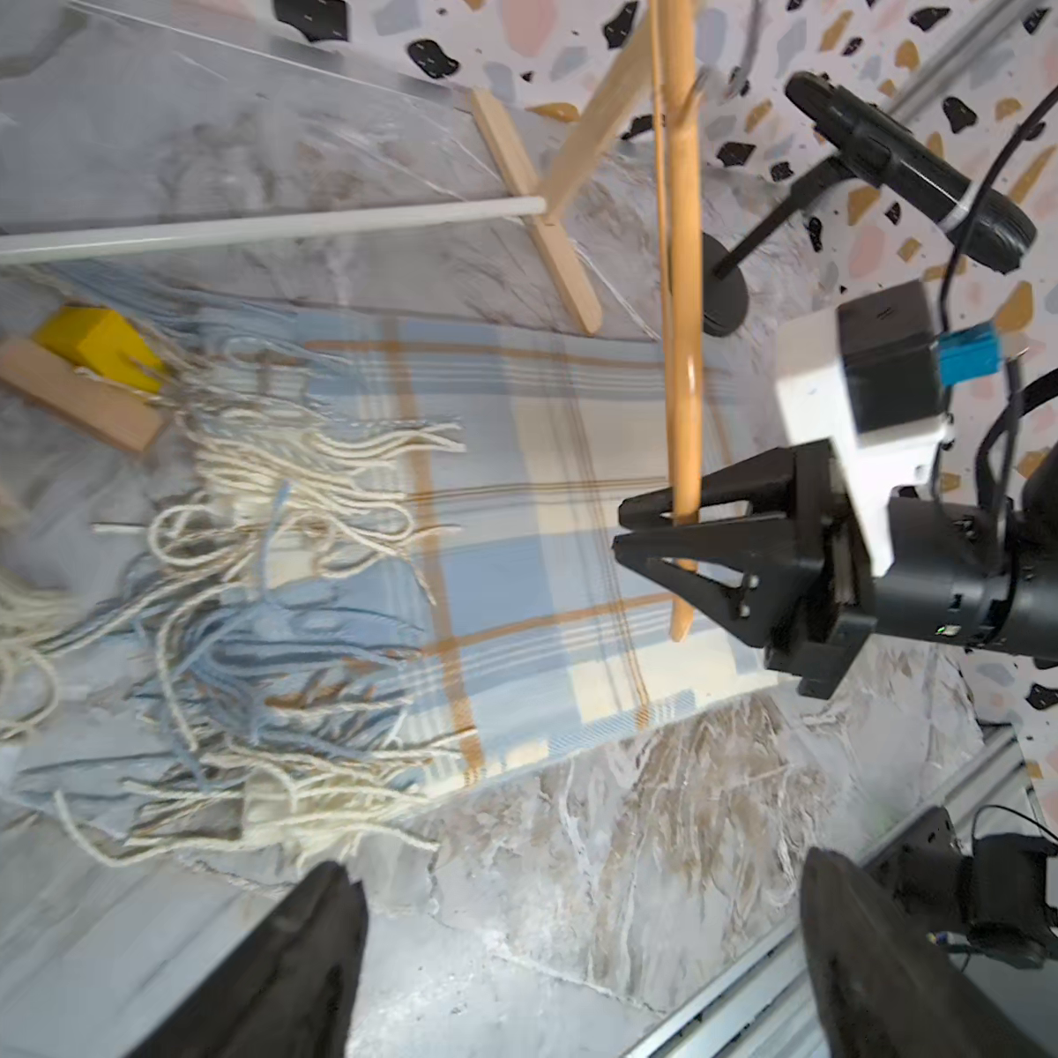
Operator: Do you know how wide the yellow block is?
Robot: 3.4 cm
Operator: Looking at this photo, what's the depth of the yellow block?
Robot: 30.9 cm
